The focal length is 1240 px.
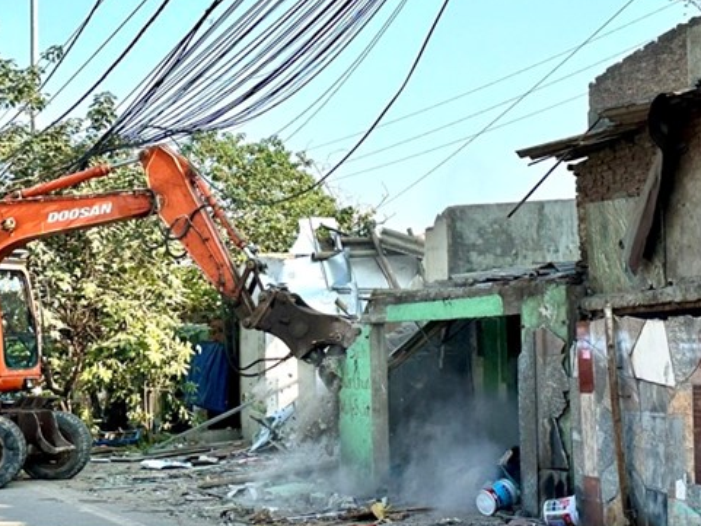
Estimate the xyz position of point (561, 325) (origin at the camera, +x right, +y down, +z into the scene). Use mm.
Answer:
(2545, 754, 14923)

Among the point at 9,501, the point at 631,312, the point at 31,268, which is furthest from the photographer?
the point at 31,268

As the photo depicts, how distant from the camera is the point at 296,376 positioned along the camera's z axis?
82.6 ft

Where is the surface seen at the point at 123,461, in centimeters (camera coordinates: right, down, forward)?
(-437, 381, 2400)

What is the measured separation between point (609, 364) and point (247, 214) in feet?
81.0

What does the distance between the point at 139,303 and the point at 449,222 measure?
8016 mm

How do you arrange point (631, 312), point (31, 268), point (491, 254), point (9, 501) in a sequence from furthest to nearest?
point (31, 268)
point (491, 254)
point (9, 501)
point (631, 312)

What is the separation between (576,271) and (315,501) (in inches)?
191

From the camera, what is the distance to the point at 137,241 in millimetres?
26873

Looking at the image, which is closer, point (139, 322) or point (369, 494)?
point (369, 494)

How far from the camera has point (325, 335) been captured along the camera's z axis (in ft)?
49.9

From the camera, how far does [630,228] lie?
14.3 metres

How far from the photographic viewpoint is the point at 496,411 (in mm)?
18960

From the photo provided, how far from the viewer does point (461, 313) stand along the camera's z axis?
54.1 ft

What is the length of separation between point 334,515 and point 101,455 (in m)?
11.1

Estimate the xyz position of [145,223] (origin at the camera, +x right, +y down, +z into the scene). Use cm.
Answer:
(-445, -85, 2694)

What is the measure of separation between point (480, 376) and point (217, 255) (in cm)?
500

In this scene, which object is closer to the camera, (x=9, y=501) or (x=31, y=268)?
(x=9, y=501)

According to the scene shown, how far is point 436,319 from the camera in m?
17.0

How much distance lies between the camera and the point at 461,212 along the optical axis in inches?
844

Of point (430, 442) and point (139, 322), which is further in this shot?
point (139, 322)

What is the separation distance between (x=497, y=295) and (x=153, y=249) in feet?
42.0

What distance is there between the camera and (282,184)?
1539 inches
